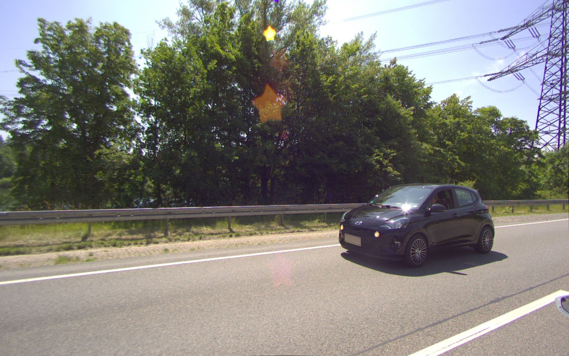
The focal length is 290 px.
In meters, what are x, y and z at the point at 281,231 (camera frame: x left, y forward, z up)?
(0.17, 9.90, -1.67)

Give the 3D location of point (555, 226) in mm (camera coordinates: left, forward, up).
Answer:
(-9770, 10618, -1614)

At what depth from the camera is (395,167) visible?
56.4 ft

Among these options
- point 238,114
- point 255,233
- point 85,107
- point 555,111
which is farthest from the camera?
point 555,111

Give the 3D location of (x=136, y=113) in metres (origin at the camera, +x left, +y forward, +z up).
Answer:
(7.66, 14.87, 3.27)

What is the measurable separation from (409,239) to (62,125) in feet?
46.4

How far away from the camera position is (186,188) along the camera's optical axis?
40.4ft

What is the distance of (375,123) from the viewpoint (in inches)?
779

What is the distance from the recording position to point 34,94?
1350cm

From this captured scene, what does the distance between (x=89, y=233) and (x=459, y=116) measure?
28.7 m

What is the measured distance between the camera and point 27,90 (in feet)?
43.0

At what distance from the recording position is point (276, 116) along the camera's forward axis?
49.1ft

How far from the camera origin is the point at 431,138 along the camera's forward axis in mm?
24716

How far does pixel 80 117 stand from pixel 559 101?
83959mm

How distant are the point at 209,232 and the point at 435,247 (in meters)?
6.19

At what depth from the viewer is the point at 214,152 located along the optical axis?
12.1 metres

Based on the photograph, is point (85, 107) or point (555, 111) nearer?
point (85, 107)

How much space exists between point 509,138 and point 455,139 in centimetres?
732

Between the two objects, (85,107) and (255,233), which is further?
(85,107)

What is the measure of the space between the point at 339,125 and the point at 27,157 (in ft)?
49.3

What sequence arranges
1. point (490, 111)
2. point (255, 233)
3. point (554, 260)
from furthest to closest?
1. point (490, 111)
2. point (255, 233)
3. point (554, 260)

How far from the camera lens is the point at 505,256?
6.02m
